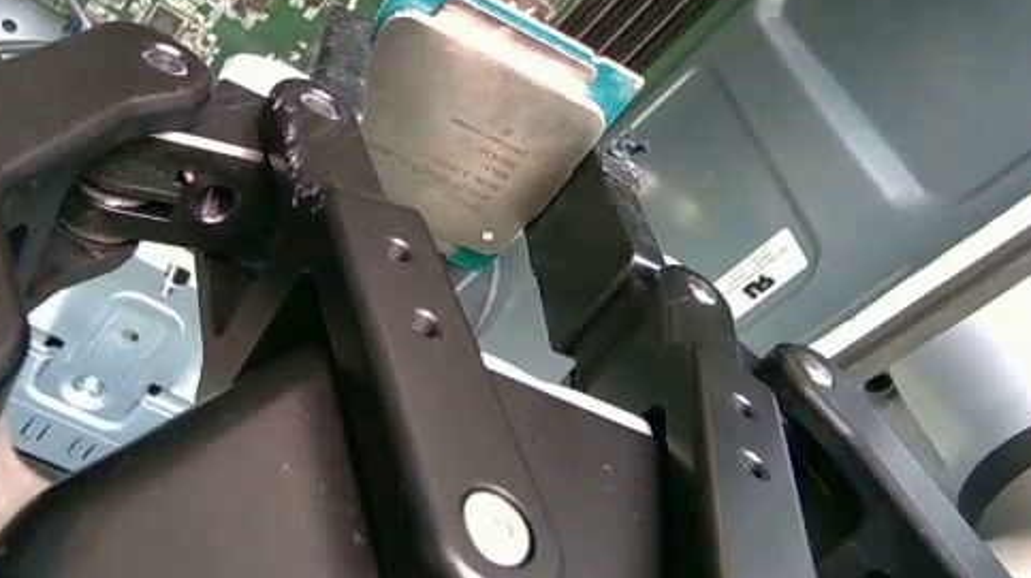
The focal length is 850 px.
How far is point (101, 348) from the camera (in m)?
0.297
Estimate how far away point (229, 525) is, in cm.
6.1
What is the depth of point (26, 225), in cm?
8.4
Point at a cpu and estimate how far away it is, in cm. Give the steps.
Location: (474, 137)
Endpoints: (374, 25), (563, 182)
Apparent size = √((563 − 374)² + (182 − 25)²) = 246 px
Actual size ≈ 4.3 cm
Depth = focal length × actual size / apparent size = 850 × 4.3 / 246 = 14.9 cm
